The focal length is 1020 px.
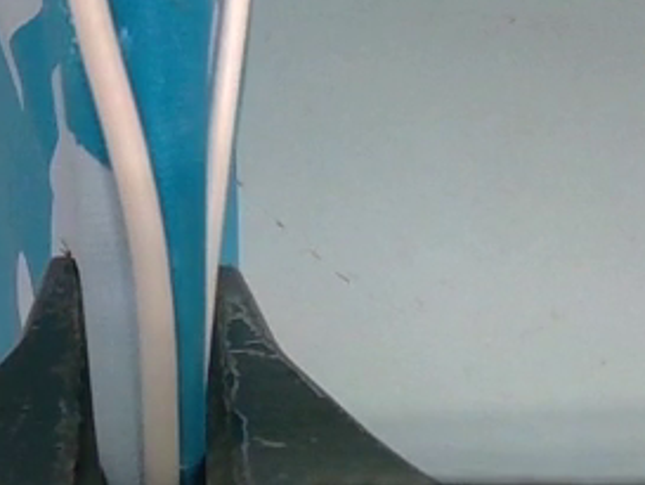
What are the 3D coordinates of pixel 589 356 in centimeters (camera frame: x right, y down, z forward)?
(7.4, 3.2, 30.6)

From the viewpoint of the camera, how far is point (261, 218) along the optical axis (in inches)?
13.04

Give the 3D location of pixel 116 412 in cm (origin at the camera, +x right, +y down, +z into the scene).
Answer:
(-1.9, 1.5, 9.1)

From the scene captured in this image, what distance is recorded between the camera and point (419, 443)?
0.331 metres

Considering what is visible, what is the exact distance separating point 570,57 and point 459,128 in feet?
0.120

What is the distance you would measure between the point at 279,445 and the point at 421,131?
0.230 meters

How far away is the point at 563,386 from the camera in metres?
0.311

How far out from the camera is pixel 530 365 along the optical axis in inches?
12.30

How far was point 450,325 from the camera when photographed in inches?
12.53

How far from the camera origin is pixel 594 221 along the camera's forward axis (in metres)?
0.296

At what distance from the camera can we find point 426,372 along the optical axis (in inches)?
12.78

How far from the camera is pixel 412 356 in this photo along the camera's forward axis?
12.78 inches

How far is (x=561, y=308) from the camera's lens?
30.5cm

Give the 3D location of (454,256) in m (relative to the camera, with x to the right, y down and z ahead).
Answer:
(0.038, 0.004, 0.312)
